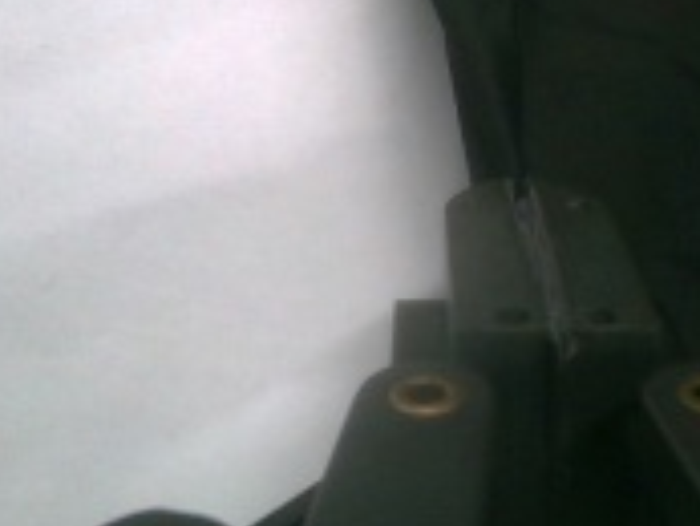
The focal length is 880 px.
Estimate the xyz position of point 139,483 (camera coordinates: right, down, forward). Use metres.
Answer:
(-0.026, 0.028, 0.115)

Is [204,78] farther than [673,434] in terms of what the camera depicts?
Yes

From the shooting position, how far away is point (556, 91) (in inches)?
4.99

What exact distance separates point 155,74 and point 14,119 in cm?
2.0

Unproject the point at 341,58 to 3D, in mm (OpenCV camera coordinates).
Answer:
(-1, -31, 134)

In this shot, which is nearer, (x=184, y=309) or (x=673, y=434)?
(x=673, y=434)

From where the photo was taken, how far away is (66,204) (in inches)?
4.75

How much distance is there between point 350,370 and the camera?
0.124 meters

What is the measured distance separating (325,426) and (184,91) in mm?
51

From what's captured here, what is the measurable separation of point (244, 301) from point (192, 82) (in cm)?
3.3

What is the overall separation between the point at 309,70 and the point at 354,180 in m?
0.018

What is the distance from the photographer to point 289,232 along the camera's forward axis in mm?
126

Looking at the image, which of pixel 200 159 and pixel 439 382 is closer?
pixel 439 382

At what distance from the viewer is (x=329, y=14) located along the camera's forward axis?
0.443 feet

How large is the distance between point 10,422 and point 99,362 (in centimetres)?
1.2

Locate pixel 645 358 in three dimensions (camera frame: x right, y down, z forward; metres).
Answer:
(0.026, 0.008, 0.075)

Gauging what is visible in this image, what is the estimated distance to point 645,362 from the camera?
75 millimetres

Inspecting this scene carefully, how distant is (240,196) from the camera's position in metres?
0.126

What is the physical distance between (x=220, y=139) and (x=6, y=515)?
55mm

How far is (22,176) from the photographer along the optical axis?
12.0 cm

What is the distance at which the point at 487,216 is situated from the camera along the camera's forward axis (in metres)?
0.100
